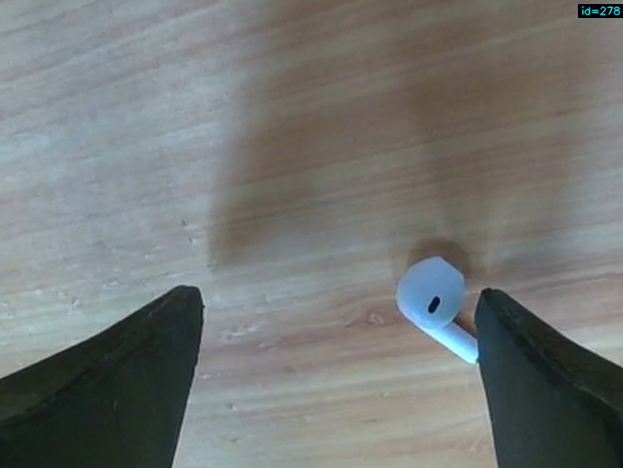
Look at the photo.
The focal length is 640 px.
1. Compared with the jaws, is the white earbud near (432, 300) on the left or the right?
From the hand's current position, the white earbud near (432, 300) is to the right.
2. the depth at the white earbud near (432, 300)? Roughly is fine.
As far as I can tell, the white earbud near (432, 300) is 151 millimeters from the camera.
